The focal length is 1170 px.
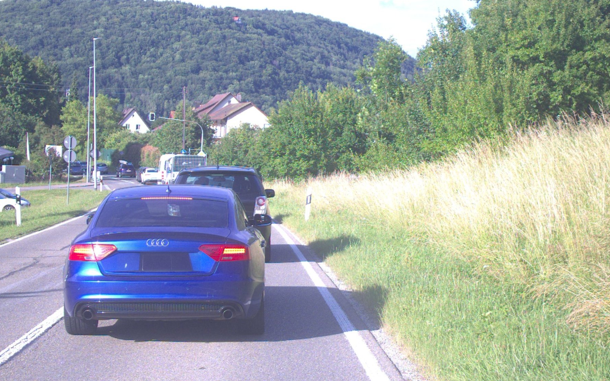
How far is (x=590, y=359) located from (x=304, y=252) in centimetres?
1418

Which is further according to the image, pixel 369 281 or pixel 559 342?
pixel 369 281

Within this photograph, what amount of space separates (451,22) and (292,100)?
35.7m

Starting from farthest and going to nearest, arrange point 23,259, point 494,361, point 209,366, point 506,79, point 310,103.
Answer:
point 310,103 > point 506,79 > point 23,259 > point 209,366 > point 494,361

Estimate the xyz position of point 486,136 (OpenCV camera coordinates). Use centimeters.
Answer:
(504, -150, 3244)

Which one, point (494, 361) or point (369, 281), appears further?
point (369, 281)

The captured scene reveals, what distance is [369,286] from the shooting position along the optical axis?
14603 mm

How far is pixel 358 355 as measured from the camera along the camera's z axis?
390 inches

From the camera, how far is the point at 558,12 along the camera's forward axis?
4031 cm

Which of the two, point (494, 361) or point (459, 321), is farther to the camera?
point (459, 321)

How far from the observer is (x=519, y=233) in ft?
49.0

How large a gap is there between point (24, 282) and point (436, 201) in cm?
1048

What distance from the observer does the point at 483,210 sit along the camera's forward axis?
17025 mm

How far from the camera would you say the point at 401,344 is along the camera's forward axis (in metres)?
10.5

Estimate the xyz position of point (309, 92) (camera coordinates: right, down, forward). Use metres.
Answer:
(0.28, -6.16, 73.80)

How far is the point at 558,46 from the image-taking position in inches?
1553

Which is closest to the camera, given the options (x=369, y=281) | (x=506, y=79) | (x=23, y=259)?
(x=369, y=281)

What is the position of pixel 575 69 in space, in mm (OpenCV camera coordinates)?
(9330, -4163, 40365)

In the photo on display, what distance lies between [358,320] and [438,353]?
294cm

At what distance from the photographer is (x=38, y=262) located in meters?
19.1

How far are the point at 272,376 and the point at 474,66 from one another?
31.1 m

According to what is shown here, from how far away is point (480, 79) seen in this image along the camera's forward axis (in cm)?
3361

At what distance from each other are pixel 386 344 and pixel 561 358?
2616 millimetres
